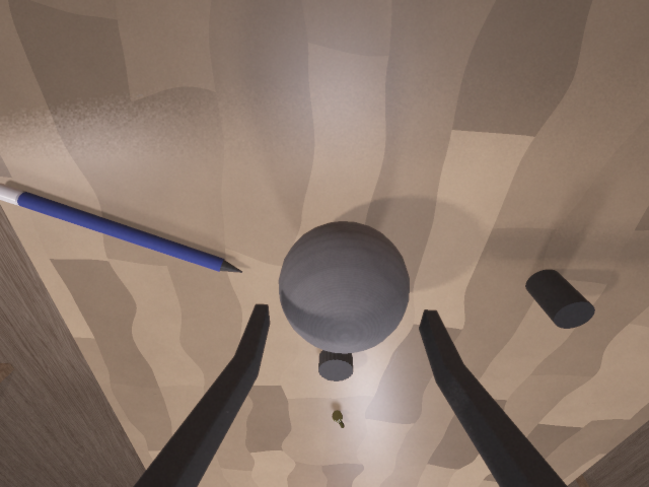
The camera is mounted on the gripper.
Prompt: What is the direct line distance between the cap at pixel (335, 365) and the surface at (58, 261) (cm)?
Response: 20.1 cm.

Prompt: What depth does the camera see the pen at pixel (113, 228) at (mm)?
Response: 170 mm.

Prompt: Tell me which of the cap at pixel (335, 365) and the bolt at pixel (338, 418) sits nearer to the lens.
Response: The cap.

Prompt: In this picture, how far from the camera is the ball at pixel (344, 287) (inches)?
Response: 4.8 in.

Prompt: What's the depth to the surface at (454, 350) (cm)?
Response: 11.4 cm.

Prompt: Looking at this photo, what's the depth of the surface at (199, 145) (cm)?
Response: 15.1 cm.

